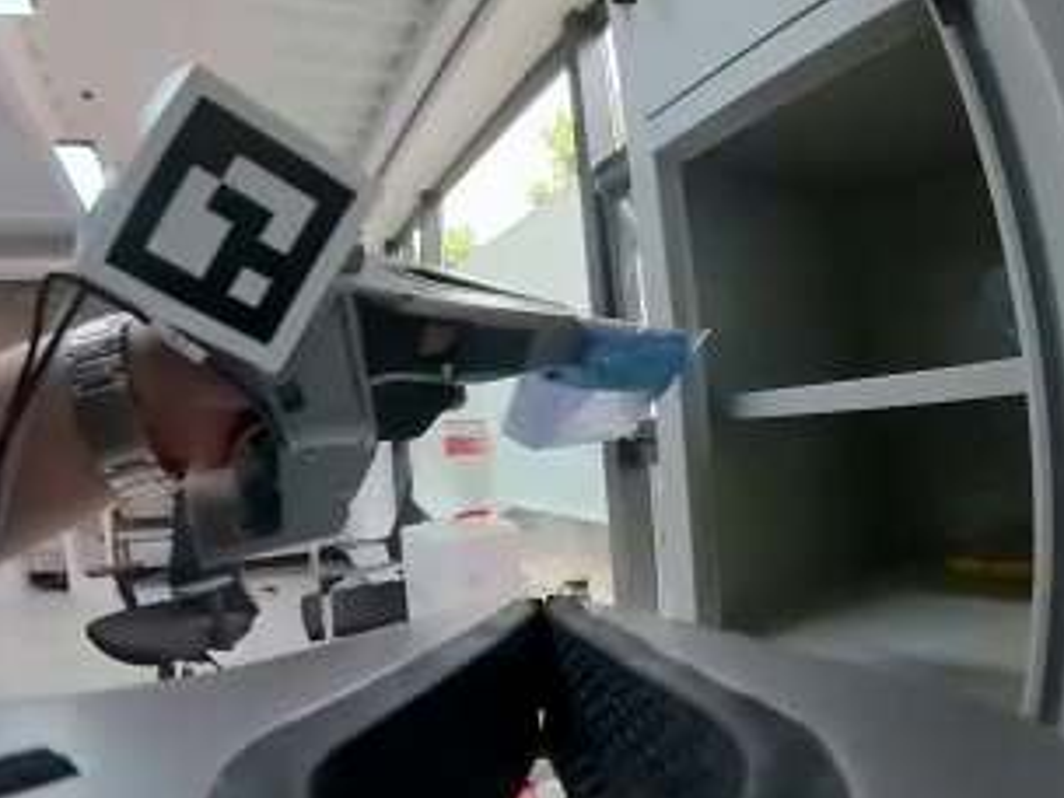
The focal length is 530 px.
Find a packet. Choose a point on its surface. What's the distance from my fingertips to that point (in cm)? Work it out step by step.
Where the fingertips would meet: pixel (518, 586), depth ≈ 10.7 cm
Packet: pixel (607, 369), depth ≈ 25.8 cm
Ahead = object depth - fingertip depth = 25.8 - 10.7 = 15.1 cm
Right of the fingertips ≈ 3.5 cm
Down from the fingertips ≈ -3.8 cm
Total distance = sqrt(ahead^2 + right^2 + down^2) = sqrt(15.1^2 + 3.5^2 + (-3.8)^2) = 16.0 cm
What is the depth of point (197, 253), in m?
0.13
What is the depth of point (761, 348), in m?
0.47
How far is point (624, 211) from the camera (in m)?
1.63
